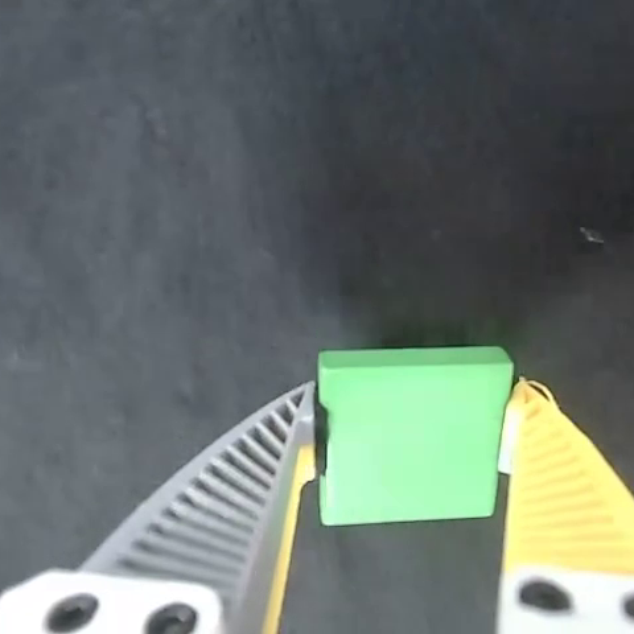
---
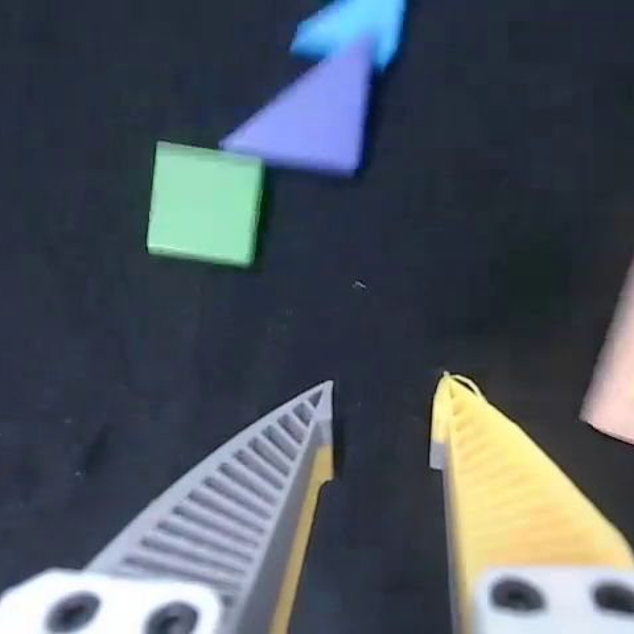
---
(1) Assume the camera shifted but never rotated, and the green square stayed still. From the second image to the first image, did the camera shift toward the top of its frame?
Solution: Yes
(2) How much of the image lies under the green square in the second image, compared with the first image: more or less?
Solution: More
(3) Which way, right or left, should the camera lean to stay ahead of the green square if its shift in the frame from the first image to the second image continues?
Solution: Left
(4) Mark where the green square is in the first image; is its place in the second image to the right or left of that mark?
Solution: Left
